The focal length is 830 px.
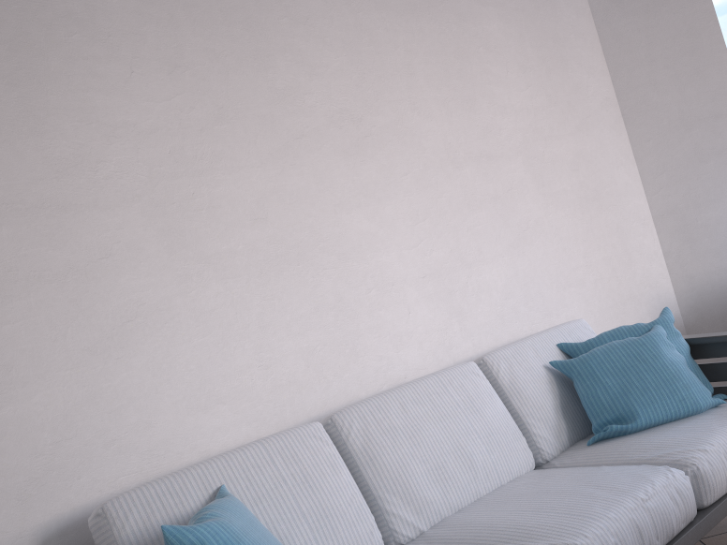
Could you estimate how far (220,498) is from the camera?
183 cm

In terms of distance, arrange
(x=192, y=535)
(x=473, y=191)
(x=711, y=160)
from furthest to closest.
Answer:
1. (x=711, y=160)
2. (x=473, y=191)
3. (x=192, y=535)

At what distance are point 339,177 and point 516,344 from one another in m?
0.83

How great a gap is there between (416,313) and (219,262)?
0.78 meters

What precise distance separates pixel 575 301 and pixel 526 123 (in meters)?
0.78

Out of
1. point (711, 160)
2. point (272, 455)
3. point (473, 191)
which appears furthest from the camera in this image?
point (711, 160)

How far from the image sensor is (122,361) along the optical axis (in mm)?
2111

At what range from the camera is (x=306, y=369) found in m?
2.49

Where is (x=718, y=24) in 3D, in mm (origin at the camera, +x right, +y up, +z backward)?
(1756, 1226, -4069)

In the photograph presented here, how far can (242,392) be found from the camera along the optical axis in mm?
2323

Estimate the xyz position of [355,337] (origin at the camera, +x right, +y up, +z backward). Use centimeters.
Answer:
(-3, -21, -264)

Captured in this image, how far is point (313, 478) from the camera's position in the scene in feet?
6.94

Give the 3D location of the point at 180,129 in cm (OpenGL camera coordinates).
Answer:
(-52, 41, -237)

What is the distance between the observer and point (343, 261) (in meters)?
2.67

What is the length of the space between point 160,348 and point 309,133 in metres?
0.90

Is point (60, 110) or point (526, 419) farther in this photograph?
point (526, 419)

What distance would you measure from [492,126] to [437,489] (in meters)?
1.61

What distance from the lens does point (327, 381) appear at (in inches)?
99.6

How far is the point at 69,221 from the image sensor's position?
209 cm

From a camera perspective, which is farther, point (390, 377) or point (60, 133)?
point (390, 377)

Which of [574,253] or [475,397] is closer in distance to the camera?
[475,397]

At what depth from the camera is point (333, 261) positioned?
2643 mm

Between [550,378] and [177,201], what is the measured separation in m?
1.37
